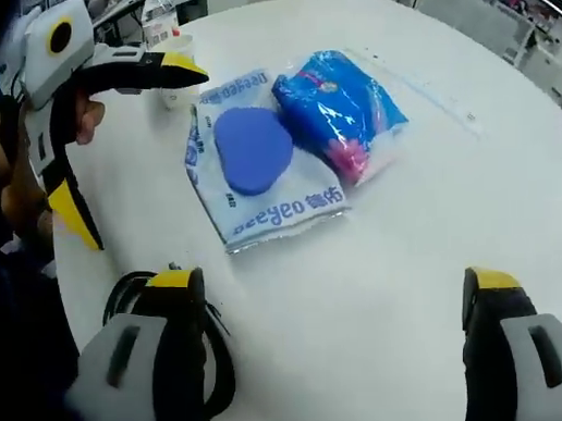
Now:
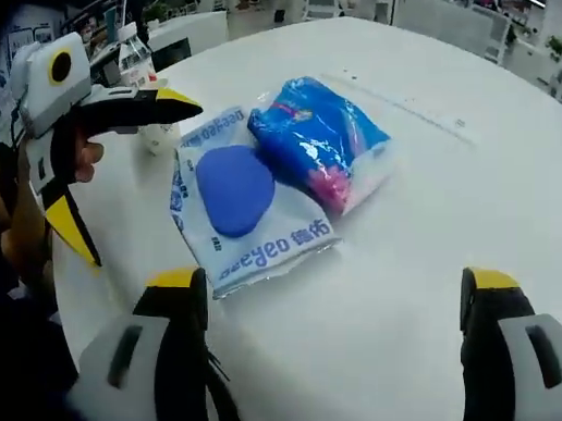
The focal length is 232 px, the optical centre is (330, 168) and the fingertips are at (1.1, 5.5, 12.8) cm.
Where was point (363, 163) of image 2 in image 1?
[382, 140]
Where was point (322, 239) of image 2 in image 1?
[335, 206]
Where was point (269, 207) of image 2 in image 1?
[286, 170]
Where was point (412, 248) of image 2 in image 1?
[416, 226]
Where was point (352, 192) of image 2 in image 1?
[369, 165]
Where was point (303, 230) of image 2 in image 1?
[317, 194]
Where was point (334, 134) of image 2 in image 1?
[358, 109]
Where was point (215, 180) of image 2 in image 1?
[233, 138]
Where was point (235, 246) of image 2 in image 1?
[250, 204]
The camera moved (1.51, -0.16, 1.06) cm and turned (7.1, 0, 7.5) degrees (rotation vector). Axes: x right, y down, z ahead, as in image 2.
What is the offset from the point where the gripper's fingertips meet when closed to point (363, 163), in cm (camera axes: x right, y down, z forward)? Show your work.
In image 1: (382, 140)
Lens distortion: too large to triangulate
Estimated depth ≈ 17.2 cm
Right of the camera = (x − centre x) × depth / focal length = (363 − 330) × 17.2 / 232 = 2.4 cm
Down from the camera = (y − centre y) × depth / focal length = (163 − 168) × 17.2 / 232 = -0.4 cm
From the fingertips = (right, down, depth) − fingertips = (2.4, -0.4, 17.2) − (1.1, 5.5, 12.8) = (1.3, -5.9, 4.4) cm
If I closed now, would that point be between the fingertips? no
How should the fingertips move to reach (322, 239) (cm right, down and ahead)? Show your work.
In image 1: (335, 206)
Lens distortion: small
With the camera's turn undone = (335, 206) rotated by (-7.1, 0, -7.5) degrees = (342, 235)
Parallax in x = 342 − 322 = 20 px
Pixels from centre = 342 − 330 = 12 px
Depth = (focal length × move right − pixels from centre × move ahead) / parallax = (232 × 1.51 − 12 × 1.06) / 20 = (350.32 − 12.72) / 20 = 337.6 / 20 = 16.9 cm
Right of the camera ≈ -0.6 cm
Down from the camera ≈ 5.4 cm
From the fingertips = (right, down, depth) − fingertips = (-0.6, 5.4, 16.9) − (1.1, 5.5, 12.8) = (-1.7, -0.1, 4.1) cm
If I closed now, would that point be between the fingertips? no
